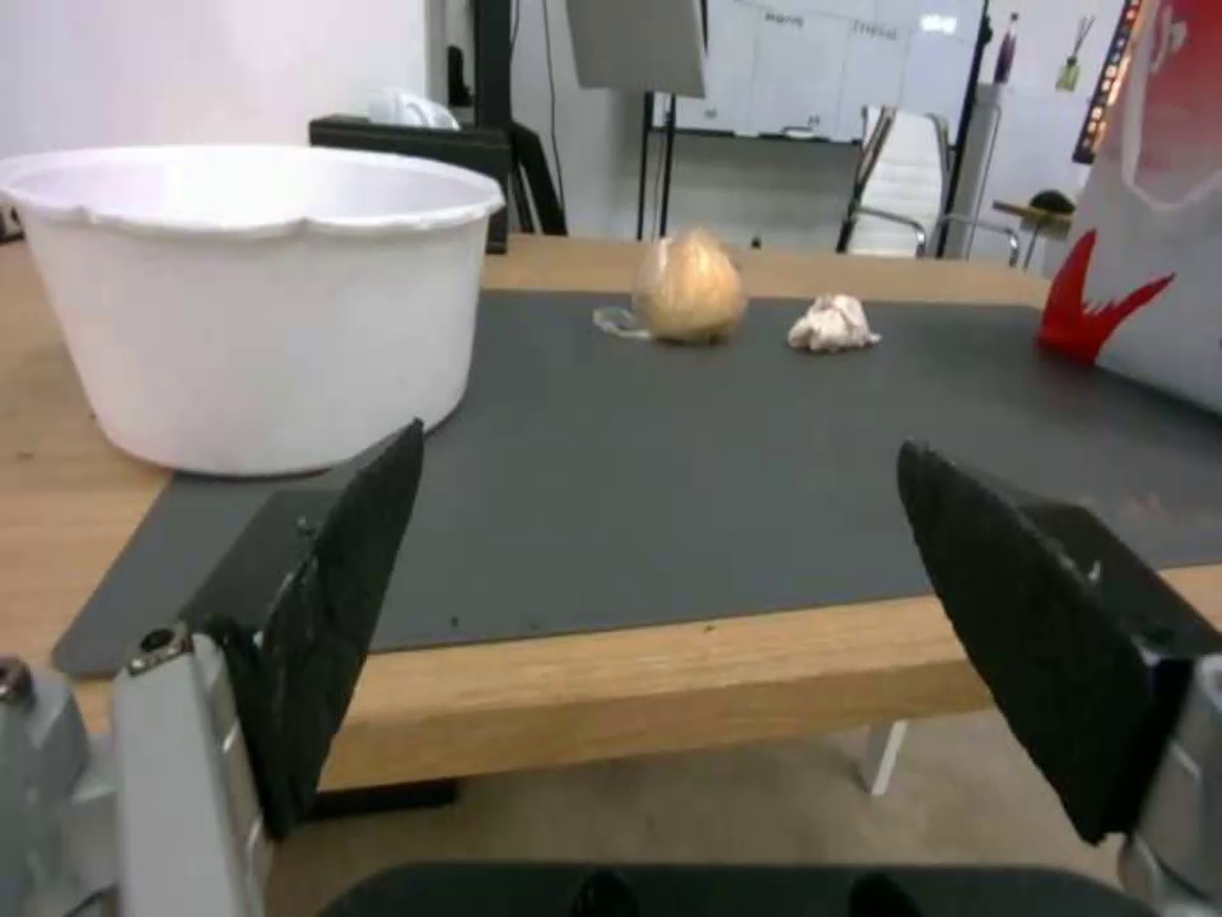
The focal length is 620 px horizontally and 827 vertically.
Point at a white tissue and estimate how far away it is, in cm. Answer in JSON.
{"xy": [834, 326], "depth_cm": 51.1}
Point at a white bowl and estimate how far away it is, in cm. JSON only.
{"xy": [265, 303], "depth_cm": 26.6}
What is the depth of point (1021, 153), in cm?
303.4
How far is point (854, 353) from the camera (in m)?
0.524
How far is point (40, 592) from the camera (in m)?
0.233
